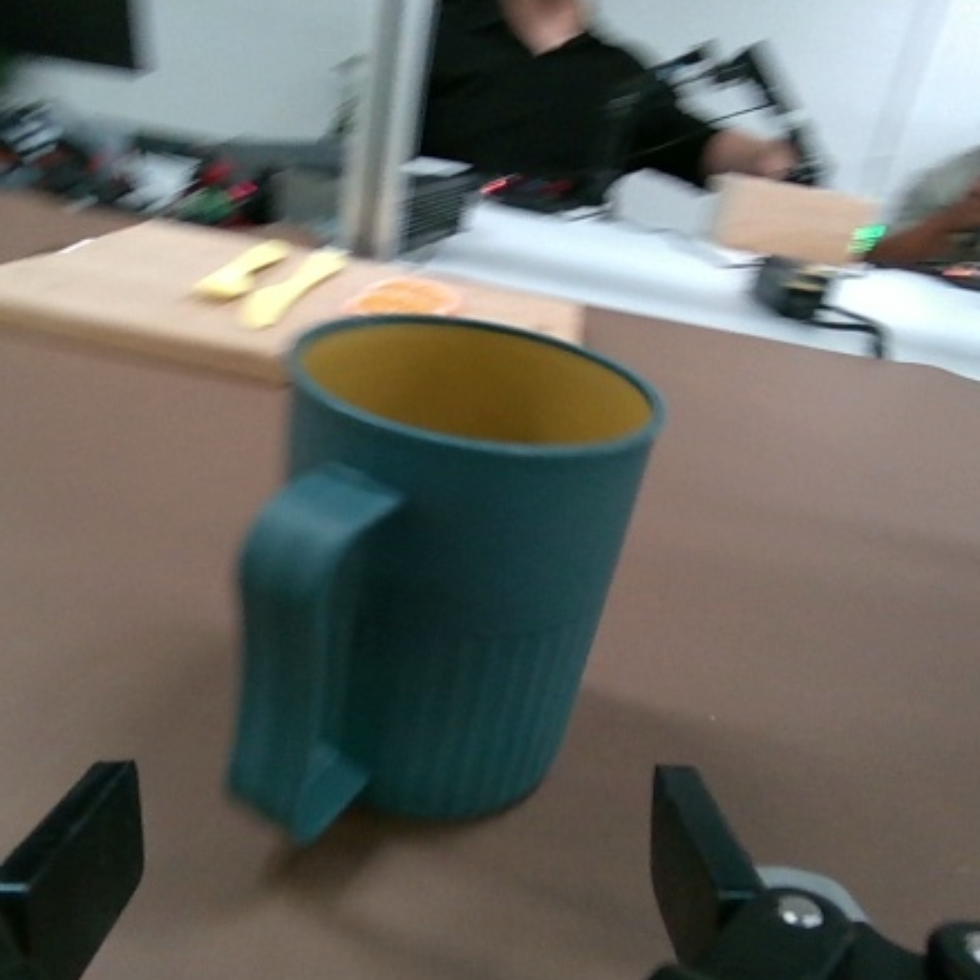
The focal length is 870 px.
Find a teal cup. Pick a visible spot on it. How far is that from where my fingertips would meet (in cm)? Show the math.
Where the fingertips would meet: pixel (395, 813), depth ≈ 16.4 cm
Teal cup: pixel (430, 560), depth ≈ 16.7 cm
Ahead = object depth - fingertip depth = 16.7 - 16.4 = 0.3 cm
Right of the fingertips ≈ 0.7 cm
Down from the fingertips ≈ -4.8 cm
Distance = sqrt(ahead^2 + right^2 + down^2) = sqrt(0.3^2 + 0.7^2 + (-4.8)^2) = 4.9 cm
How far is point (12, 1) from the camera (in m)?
0.951
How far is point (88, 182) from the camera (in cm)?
82.8
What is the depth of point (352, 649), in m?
0.181
